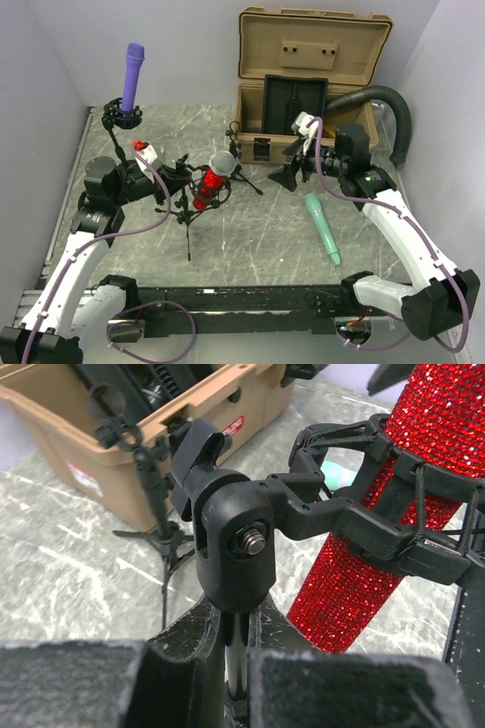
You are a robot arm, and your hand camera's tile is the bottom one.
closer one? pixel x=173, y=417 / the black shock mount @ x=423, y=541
The black shock mount @ x=423, y=541 is closer to the camera.

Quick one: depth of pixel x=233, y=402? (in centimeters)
Close to 47.3 cm.

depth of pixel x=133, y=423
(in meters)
Approximately 0.292 m.

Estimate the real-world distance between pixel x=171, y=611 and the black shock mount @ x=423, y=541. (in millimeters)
Roughly 366 mm.

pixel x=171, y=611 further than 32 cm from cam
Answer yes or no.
Yes.

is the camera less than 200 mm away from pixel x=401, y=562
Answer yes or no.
Yes.

